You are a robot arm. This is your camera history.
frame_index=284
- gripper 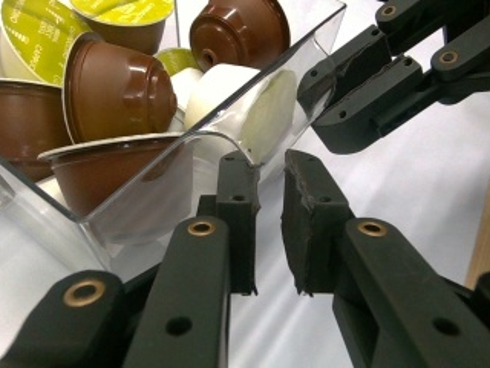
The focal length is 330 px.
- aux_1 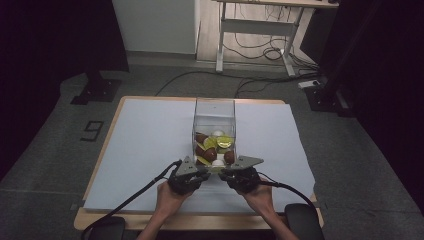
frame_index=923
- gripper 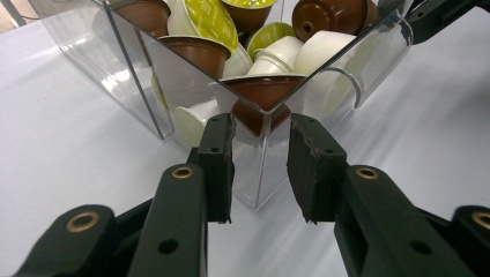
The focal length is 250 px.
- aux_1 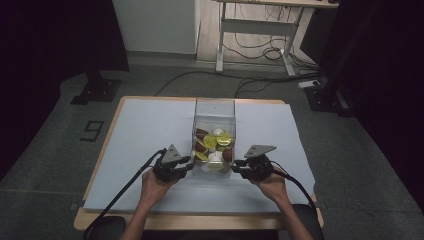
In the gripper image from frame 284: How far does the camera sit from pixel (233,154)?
3.8 inches
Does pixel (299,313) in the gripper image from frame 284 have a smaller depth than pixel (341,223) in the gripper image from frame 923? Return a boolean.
false
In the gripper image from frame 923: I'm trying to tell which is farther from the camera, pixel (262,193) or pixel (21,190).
pixel (21,190)
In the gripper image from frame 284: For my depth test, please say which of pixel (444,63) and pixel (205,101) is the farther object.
pixel (205,101)
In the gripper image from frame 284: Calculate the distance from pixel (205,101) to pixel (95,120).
1.6 inches
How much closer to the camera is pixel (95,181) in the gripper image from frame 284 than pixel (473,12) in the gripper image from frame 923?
9.5 inches
